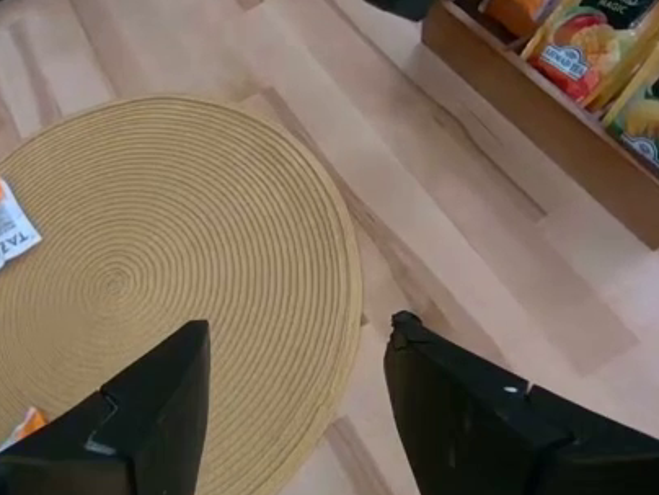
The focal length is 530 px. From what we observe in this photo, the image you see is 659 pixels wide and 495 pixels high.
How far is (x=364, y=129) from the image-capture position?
0.43 m

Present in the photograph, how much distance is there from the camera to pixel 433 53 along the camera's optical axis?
45.9 cm

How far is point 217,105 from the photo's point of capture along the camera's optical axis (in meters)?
0.45

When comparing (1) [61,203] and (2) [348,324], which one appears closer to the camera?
(2) [348,324]

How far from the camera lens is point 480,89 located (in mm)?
432

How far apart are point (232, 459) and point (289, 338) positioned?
0.08 metres

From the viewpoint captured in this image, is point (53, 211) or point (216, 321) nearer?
point (216, 321)

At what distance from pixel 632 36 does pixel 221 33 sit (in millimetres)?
325

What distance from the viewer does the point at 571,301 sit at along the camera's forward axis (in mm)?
357

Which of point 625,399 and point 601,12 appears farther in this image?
point 601,12

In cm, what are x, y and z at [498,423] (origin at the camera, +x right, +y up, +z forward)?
(2.1, -2.2, 6.9)

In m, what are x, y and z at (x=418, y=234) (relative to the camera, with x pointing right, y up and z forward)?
(0.061, 0.009, 0.386)

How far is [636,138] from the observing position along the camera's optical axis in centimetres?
35.0

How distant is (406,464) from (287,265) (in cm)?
15.0

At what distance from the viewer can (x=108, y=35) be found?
0.50 meters

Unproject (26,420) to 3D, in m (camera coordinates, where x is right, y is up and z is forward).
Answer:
(-0.208, -0.119, 0.337)

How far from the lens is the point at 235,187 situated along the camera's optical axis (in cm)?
41.1

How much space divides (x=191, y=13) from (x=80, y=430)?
0.52 metres

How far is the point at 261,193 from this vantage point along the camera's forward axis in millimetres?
406

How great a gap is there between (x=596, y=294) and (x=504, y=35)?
0.700 ft

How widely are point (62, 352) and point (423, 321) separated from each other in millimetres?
253

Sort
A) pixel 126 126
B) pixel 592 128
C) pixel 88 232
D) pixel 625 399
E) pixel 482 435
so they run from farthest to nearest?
pixel 126 126 > pixel 88 232 > pixel 592 128 > pixel 625 399 > pixel 482 435

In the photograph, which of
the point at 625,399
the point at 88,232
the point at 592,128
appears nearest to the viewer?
the point at 625,399
